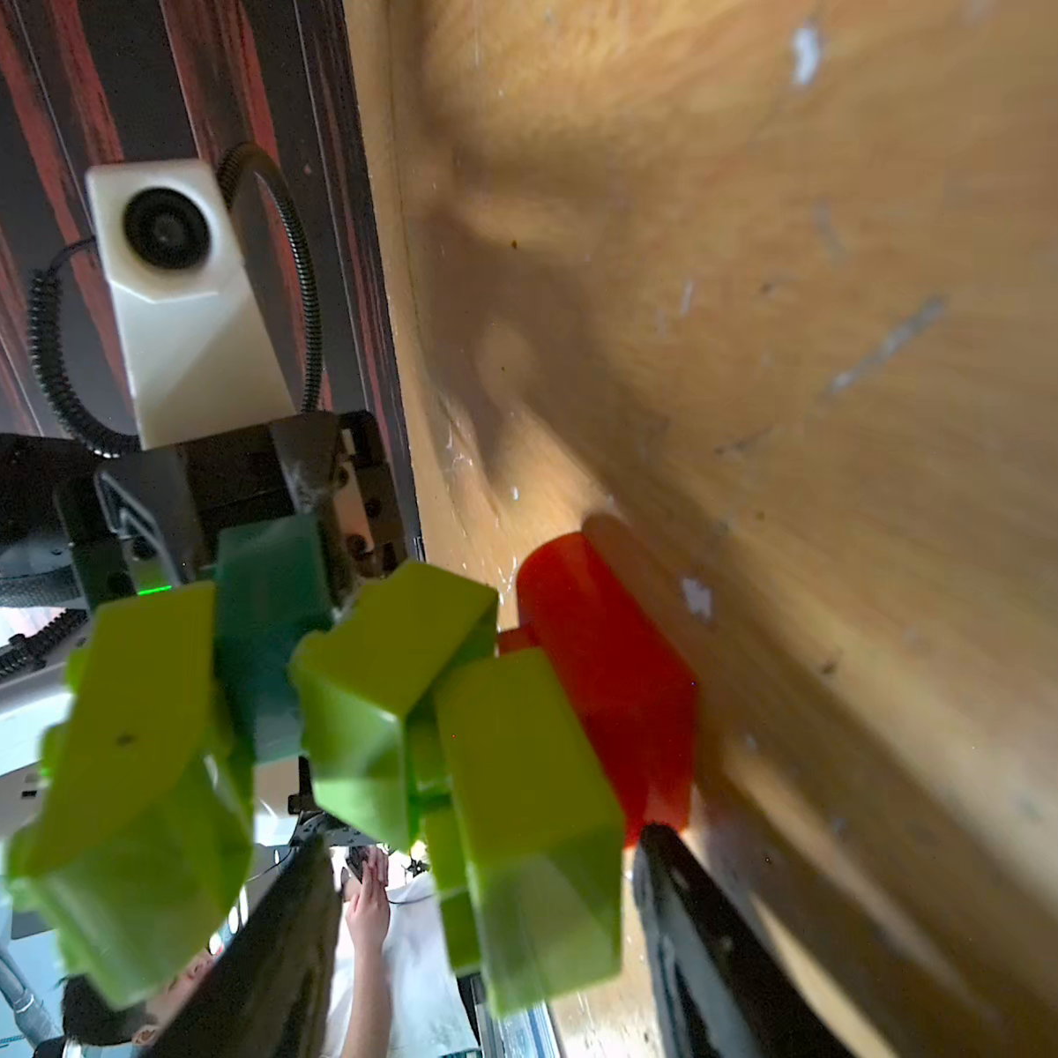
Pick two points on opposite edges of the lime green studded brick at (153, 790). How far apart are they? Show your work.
Actual size ≈ 3.0 cm
Edge pixels: (44, 755), (250, 822)
Size in pixels = √((250 − 44)² + (822 − 755)²) = 217 px
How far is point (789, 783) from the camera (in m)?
0.066
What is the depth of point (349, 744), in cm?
9.0
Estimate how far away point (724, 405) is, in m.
0.065
